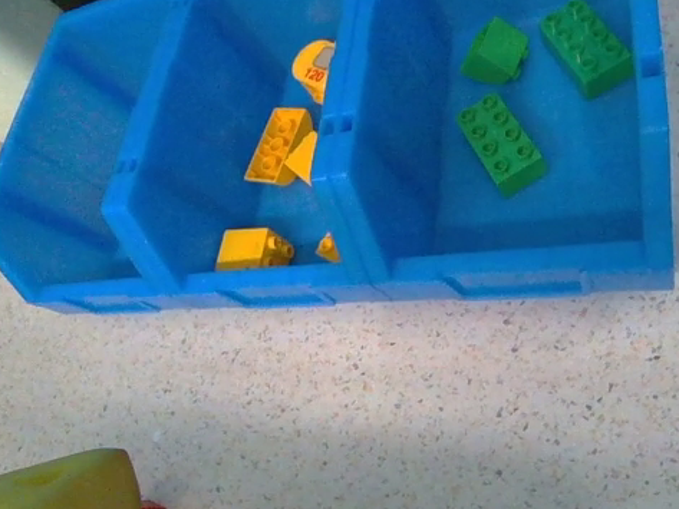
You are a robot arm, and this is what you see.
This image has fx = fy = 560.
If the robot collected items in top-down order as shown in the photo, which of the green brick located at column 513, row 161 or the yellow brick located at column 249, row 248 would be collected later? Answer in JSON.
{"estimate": "the yellow brick"}
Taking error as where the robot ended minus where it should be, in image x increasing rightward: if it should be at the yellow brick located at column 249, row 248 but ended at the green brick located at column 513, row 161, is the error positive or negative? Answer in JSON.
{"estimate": "positive"}
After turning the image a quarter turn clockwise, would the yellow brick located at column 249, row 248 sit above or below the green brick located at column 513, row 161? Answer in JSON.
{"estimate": "above"}
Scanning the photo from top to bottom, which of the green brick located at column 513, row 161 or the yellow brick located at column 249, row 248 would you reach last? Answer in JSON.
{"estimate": "the yellow brick"}
